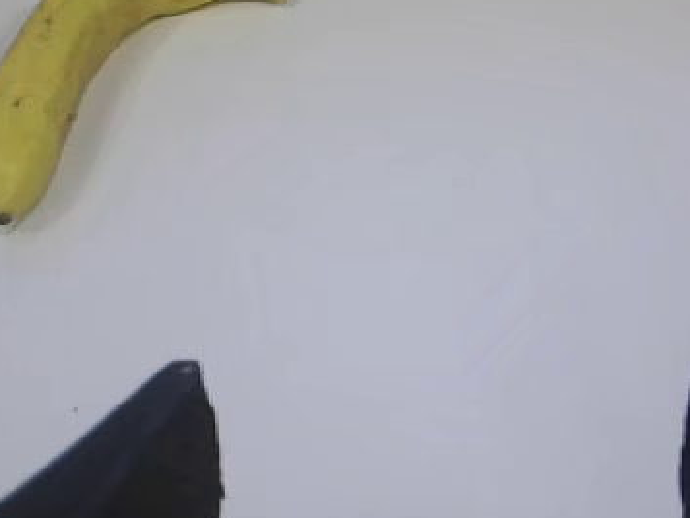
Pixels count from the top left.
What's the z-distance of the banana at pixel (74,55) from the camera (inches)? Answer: 17.5 inches
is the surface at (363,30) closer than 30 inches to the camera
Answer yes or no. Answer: yes
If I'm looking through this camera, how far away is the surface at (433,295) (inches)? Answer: 15.7 inches
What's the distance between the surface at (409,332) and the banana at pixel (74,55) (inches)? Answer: 7.9 inches
